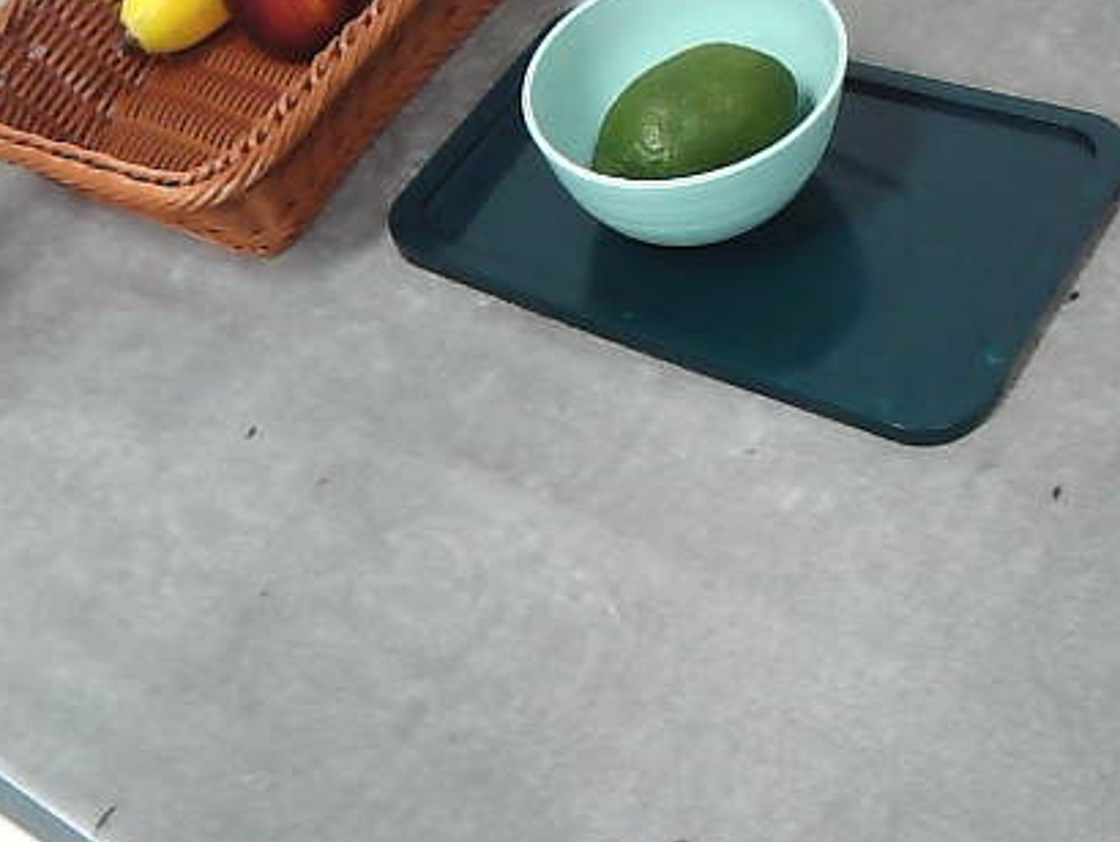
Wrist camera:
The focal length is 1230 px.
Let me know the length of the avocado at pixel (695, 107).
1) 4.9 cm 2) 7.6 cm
2) 7.6 cm
